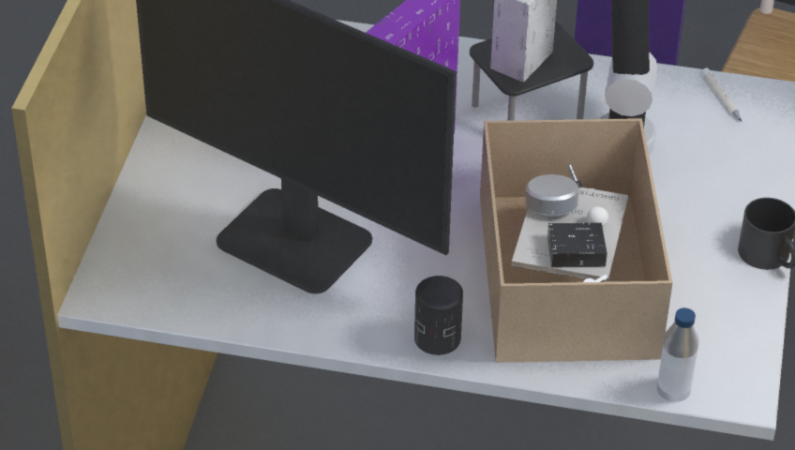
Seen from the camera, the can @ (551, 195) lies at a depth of 3.3 meters.
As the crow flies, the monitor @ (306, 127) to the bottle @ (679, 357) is 0.7 meters.
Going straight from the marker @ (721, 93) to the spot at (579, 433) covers 1.0 meters.
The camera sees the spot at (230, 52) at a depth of 3.2 meters.
